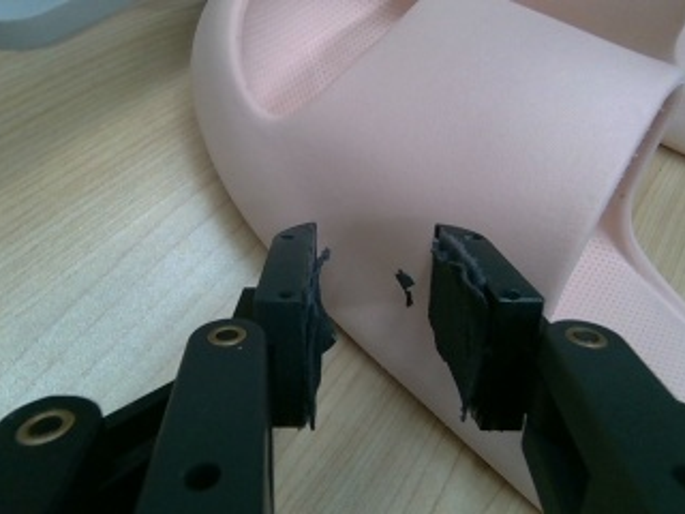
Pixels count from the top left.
Compute the depth of pixel <135, 307> in camera coordinates. Report lengths in cm.
Answer:
13.4 centimetres
Of pixel <472, 200> and pixel <13, 307>, which sits deeper in the scene?
Answer:
pixel <13, 307>
How far is it from pixel <472, 200> over to pixel <86, 343>? Report lengths in cm.
Answer:
10.8 centimetres
